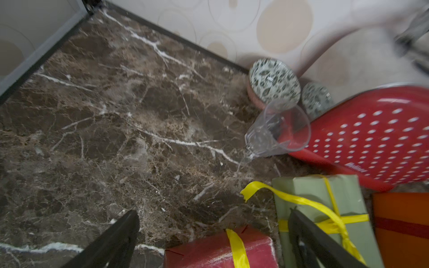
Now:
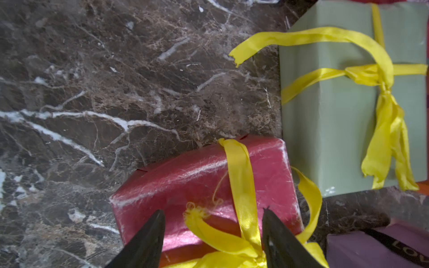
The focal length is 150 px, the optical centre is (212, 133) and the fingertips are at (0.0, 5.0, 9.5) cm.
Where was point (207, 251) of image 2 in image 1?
out of view
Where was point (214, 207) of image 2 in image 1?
out of view
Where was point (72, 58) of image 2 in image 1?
[138, 203]
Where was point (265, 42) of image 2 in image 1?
[262, 185]
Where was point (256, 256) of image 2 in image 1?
out of view
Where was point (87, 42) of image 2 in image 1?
[149, 190]
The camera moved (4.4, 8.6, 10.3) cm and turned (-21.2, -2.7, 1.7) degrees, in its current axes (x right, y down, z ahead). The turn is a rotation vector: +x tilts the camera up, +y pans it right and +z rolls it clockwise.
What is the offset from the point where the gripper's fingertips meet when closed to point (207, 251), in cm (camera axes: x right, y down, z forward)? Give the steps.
Same point in image 1: out of view, so can't triangulate
Estimated depth ≈ 10.4 cm
Right of the camera ≈ -0.4 cm
Down from the camera ≈ 7.6 cm
From the fingertips = (right, down, depth) − fingertips = (-0.4, 7.6, 10.4) − (0.0, 5.0, 9.5) = (-0.4, 2.6, 0.9) cm
Between the fingers? no
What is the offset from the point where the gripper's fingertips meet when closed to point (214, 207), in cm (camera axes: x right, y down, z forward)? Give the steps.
Same point in image 1: out of view, so can't triangulate
Estimated depth ≈ 10.5 cm
Right of the camera ≈ 0.1 cm
Down from the camera ≈ 4.8 cm
From the fingertips = (right, down, depth) − fingertips = (0.1, 4.8, 10.5) − (0.0, 5.0, 9.5) = (0.1, -0.2, 1.0) cm
Between the fingers? maybe
